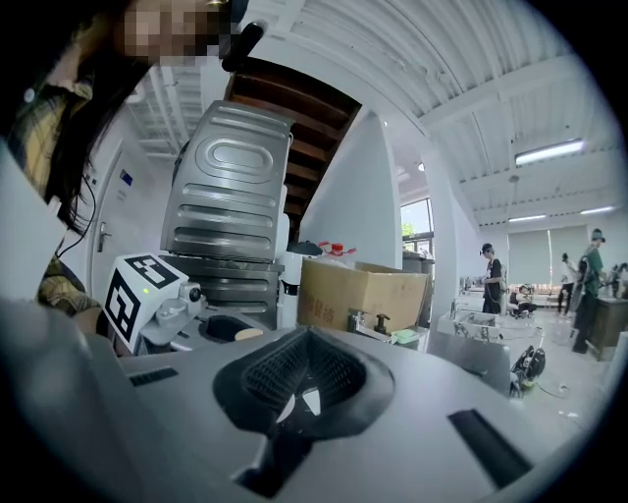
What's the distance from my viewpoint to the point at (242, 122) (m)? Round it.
0.56 metres
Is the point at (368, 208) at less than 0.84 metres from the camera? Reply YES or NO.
NO
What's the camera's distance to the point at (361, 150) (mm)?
1265 millimetres
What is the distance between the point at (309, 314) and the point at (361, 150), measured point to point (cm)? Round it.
153 centimetres
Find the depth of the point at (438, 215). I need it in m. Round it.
1.27 metres
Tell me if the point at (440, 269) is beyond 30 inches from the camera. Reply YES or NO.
YES
